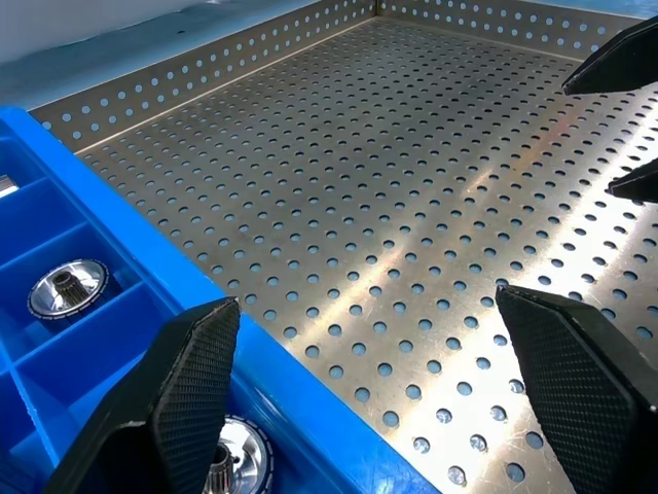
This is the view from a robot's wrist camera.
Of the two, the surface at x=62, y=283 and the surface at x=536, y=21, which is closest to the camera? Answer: The surface at x=62, y=283
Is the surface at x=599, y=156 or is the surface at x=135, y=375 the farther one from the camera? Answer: The surface at x=599, y=156
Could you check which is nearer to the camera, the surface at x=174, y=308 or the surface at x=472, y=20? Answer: The surface at x=174, y=308
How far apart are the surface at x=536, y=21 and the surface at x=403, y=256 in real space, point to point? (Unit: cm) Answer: About 37.0 centimetres
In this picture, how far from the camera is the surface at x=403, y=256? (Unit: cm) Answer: About 26.9 centimetres
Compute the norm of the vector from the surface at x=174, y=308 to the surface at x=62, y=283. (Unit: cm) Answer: About 8.0 centimetres
